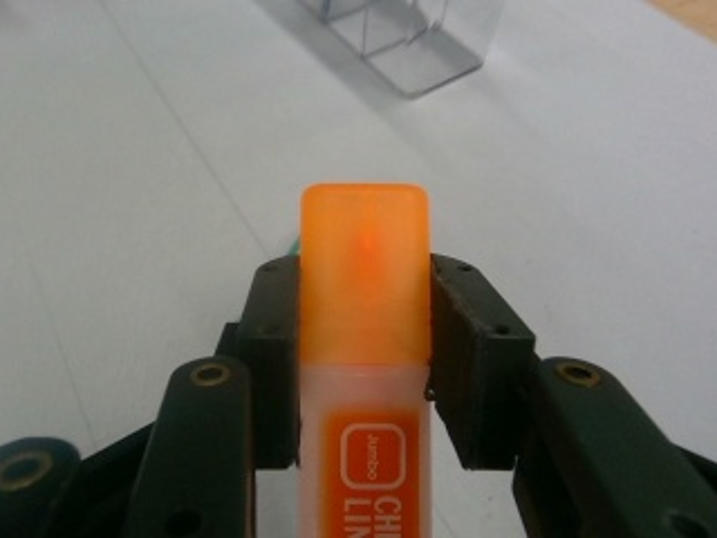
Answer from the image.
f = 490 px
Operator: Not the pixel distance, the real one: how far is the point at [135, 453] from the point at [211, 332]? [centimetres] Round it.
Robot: Around 13 cm.
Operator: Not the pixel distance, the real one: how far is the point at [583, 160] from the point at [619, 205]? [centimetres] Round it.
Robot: Around 3 cm.
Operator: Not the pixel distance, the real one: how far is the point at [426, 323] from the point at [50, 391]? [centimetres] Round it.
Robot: Around 16 cm.
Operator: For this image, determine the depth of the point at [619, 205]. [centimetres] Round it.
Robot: The depth is 24 cm.
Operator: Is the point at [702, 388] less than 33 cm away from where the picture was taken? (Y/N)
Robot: Y
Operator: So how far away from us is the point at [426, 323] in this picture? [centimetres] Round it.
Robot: About 9 cm from the camera.
